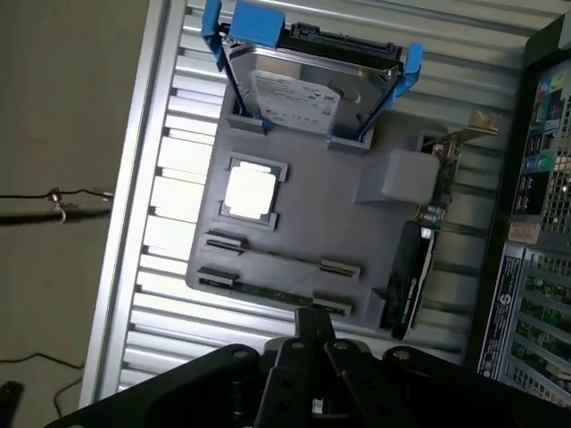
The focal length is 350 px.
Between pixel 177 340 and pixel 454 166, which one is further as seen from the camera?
pixel 177 340

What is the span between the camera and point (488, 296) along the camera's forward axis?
329 millimetres

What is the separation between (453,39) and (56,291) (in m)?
1.361

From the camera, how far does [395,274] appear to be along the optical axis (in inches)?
11.82

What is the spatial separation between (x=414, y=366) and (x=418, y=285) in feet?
0.592

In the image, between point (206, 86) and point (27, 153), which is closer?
point (206, 86)

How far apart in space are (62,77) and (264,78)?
50.27 inches

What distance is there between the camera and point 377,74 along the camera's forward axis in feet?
0.630

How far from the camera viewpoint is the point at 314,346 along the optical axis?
111 mm

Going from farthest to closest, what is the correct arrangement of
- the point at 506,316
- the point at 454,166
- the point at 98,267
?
the point at 98,267, the point at 506,316, the point at 454,166

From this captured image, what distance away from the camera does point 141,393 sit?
8.2 centimetres

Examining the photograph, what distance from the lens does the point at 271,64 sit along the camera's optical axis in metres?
0.202

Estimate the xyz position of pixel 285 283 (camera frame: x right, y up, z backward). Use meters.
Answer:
(0.001, -0.064, -0.340)

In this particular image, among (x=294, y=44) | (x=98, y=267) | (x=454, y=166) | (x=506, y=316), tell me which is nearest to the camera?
(x=294, y=44)

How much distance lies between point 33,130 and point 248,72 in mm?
1300

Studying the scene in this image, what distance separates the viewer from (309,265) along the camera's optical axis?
1.095 ft

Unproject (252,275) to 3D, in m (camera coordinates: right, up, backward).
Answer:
(-0.031, -0.056, -0.341)

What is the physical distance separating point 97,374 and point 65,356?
1085mm

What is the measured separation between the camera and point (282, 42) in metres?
0.188

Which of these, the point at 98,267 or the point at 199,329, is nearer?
the point at 199,329

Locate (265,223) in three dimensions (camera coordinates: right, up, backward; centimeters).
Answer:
(-1.8, -0.5, -33.0)

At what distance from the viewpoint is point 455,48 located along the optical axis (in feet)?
1.105

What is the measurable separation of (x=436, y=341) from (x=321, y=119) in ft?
0.802
